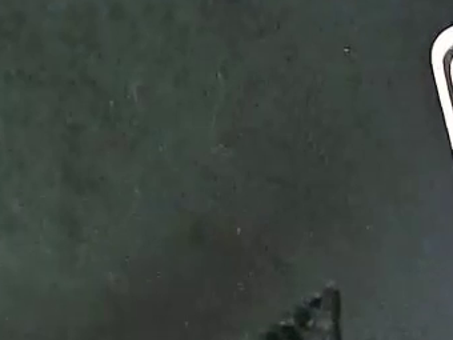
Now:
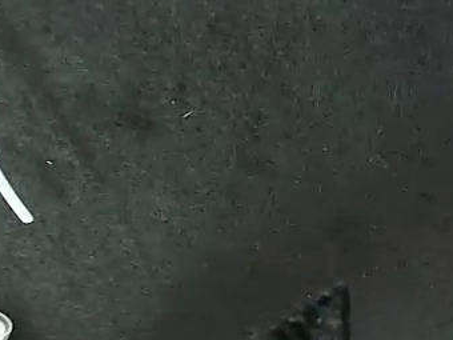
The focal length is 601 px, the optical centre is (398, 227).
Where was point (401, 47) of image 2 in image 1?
[214, 17]
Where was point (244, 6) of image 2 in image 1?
[27, 2]
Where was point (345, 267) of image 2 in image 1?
[217, 279]
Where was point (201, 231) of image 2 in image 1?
[44, 269]
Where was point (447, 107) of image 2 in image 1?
[281, 76]
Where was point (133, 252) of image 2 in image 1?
out of view
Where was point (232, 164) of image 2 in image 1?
[59, 185]
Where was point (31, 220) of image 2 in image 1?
out of view
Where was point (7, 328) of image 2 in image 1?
out of view
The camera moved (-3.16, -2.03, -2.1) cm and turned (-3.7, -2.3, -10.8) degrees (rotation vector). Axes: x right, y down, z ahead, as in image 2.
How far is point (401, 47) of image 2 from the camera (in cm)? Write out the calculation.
Same point in image 1: (214, 17)
Lens distortion: small
Without the rotation = (214, 17) rotated by (3.7, 2.3, 10.8) degrees = (282, -54)
Parallax in x = 282 - 401 = -119 px
Pixels from centre = 282 - 398 = -116 px
Depth = (focal length · move right - pixels from centre · move ahead) / parallax = (601 · (-3.16) - (-116) · (-2.1)) / (-119) = (-1899.16 - 243.6) / (-119) = -2142.76 / (-119) = 18.0 cm
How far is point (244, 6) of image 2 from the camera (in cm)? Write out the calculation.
Same point in image 1: (27, 2)
Lens distortion: small
Without the rotation = (27, 2) rotated by (3.7, 2.3, 10.8) degrees = (101, -102)
Parallax in x = 101 - 244 = -143 px
Pixels from centre = 101 - 398 = -297 px
Depth = (focal length · move right - pixels from centre · move ahead) / parallax = (601 · (-3.16) - (-297) · (-2.1)) / (-143) = (-1899.16 - 623.7) / (-143) = -2522.86 / (-143) = 17.6 cm
